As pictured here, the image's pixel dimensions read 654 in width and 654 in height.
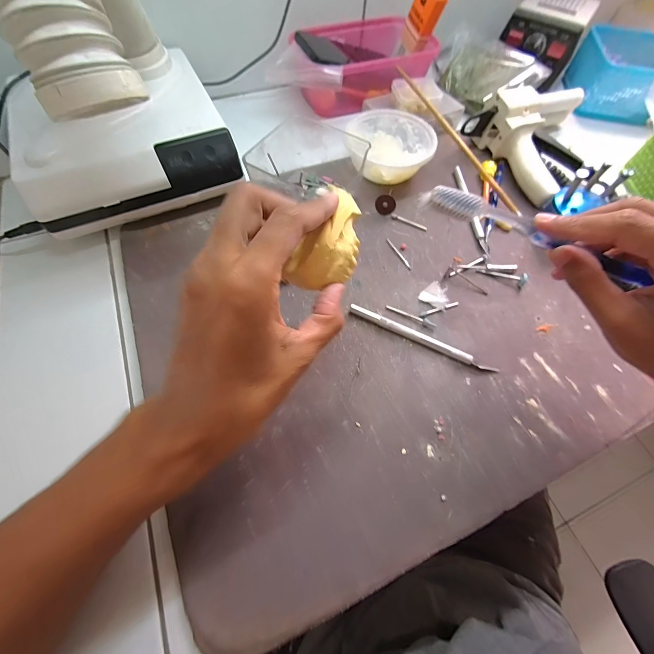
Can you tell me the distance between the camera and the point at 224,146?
30.1 cm

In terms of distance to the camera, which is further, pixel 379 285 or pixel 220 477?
pixel 379 285

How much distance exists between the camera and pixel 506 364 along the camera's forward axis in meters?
0.268

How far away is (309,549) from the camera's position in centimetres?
20.4

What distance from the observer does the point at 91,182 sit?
273 millimetres

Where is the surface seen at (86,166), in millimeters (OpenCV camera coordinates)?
(-217, -145, 273)

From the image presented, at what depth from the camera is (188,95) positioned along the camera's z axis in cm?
31.5

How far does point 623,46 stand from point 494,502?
0.679m

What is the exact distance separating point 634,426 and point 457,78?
47.7 centimetres

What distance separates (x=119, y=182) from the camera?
0.921 feet

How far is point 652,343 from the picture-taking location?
17.9cm

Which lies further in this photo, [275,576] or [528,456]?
[528,456]

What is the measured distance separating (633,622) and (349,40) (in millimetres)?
820

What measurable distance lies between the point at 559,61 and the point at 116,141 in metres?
0.583

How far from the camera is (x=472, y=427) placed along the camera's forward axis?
0.243 meters

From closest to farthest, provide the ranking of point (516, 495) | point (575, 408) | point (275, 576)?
point (275, 576)
point (516, 495)
point (575, 408)

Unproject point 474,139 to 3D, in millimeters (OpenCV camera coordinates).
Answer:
(199, -254, 407)

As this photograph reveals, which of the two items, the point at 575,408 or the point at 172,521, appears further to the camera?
the point at 575,408

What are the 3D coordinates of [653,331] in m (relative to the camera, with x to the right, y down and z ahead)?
(0.191, 0.002, 0.176)

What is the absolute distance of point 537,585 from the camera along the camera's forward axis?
0.412m

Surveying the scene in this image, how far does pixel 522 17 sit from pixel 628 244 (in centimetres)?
47.4

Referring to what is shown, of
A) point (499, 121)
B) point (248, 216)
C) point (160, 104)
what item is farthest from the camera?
point (499, 121)

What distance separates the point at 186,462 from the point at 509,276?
32.2 cm
